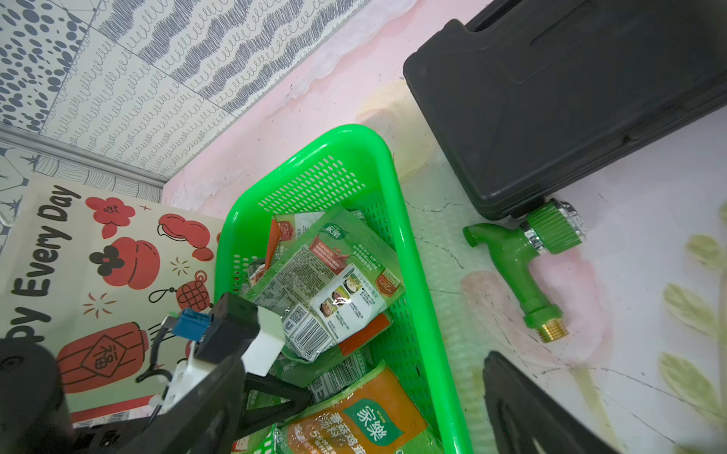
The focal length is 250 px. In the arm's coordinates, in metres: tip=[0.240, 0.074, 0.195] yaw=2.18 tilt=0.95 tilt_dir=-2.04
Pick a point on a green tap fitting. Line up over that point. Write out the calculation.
Green tap fitting: pixel (551, 230)
Where the gripper would land: (436, 346)
Error right in the picture: about 0.078 m
Error up in the picture: about 0.077 m
Picture right, in the arm's axes = (cos(yaw), sin(yaw)) = (cos(2.18), sin(2.18)) = (-0.572, 0.820)
Picture up, in the arm's axes = (-sin(yaw), cos(yaw)) = (-0.820, -0.572)
Move = error right * picture right + error up * picture up = 0.078 * (-0.572, 0.820) + 0.077 * (-0.820, -0.572) = (-0.108, 0.020) m
New position = tip + move = (0.240, 0.074) + (-0.108, 0.020) = (0.132, 0.094) m
Length of the move = sqrt((-0.108)^2 + 0.020^2) = 0.110 m
Already lined up (within 0.02 m)? 0.110 >= 0.02, so no
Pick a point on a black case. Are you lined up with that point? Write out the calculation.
Black case: pixel (546, 89)
Where the gripper would land: (436, 346)
Error right in the picture: about 0.092 m
Error up in the picture: about 0.172 m
Picture right, in the arm's axes = (cos(yaw), sin(yaw)) = (cos(2.18), sin(2.18)) = (-0.572, 0.820)
Picture up, in the arm's axes = (-sin(yaw), cos(yaw)) = (-0.820, -0.572)
Move = error right * picture right + error up * picture up = 0.092 * (-0.572, 0.820) + 0.172 * (-0.820, -0.572) = (-0.194, -0.023) m
New position = tip + move = (0.240, 0.074) + (-0.194, -0.023) = (0.046, 0.051) m
Length of the move = sqrt((-0.194)^2 + (-0.023)^2) = 0.195 m
Lined up (within 0.02 m)? 0.195 >= 0.02, so no
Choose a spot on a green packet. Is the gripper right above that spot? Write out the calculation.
Green packet: pixel (369, 420)
Where the gripper would land: (436, 346)
Error right in the picture: about -0.071 m
Error up in the picture: about -0.059 m
Picture right, in the arm's axes = (cos(yaw), sin(yaw)) = (cos(2.18), sin(2.18)) = (-0.572, 0.820)
Picture up, in the arm's axes = (-sin(yaw), cos(yaw)) = (-0.820, -0.572)
Move = error right * picture right + error up * picture up = -0.071 * (-0.572, 0.820) + (-0.059) * (-0.820, -0.572) = (0.089, -0.024) m
New position = tip + move = (0.240, 0.074) + (0.089, -0.024) = (0.329, 0.050) m
Length of the move = sqrt(0.089^2 + (-0.024)^2) = 0.092 m
Lined up (within 0.02 m)? 0.092 >= 0.02, so no
